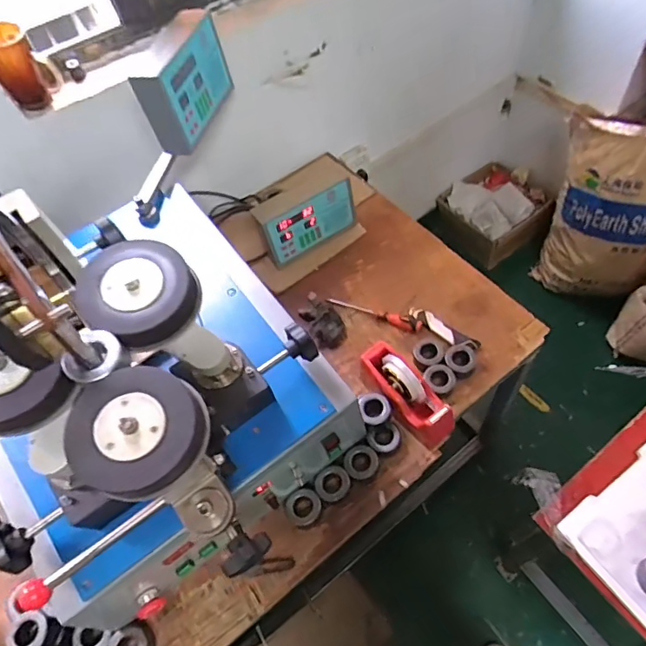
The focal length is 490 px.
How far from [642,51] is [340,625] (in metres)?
1.719

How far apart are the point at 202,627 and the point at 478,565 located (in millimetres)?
790

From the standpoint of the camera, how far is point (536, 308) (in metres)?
1.764

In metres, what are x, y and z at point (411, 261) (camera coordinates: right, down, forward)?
(0.202, -0.137, 1.091)

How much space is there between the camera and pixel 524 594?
1204 mm

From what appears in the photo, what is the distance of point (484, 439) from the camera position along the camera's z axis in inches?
57.21

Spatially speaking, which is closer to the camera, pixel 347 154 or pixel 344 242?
pixel 344 242

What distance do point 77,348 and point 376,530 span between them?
1.056m

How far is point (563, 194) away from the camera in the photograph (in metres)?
1.468

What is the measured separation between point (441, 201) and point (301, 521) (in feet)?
4.296

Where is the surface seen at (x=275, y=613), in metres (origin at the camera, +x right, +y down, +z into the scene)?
(-0.122, 0.765, 1.269)

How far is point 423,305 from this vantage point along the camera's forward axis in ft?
3.514

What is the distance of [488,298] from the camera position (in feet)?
3.217

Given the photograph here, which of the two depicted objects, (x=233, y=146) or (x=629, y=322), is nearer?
(x=233, y=146)

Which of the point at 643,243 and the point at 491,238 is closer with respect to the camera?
the point at 643,243

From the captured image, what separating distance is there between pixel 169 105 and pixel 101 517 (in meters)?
0.654

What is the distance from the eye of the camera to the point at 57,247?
72.4 centimetres

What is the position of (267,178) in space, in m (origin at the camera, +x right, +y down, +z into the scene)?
(-0.144, -0.388, 1.340)

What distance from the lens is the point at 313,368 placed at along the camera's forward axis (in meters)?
0.784

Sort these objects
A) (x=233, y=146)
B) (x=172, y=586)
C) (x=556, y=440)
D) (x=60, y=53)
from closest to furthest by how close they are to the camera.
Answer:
(x=172, y=586) → (x=60, y=53) → (x=233, y=146) → (x=556, y=440)

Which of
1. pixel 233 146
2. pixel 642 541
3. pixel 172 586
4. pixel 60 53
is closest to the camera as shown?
pixel 642 541

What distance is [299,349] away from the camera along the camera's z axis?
2.414 ft

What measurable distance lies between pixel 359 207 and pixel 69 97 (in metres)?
0.623
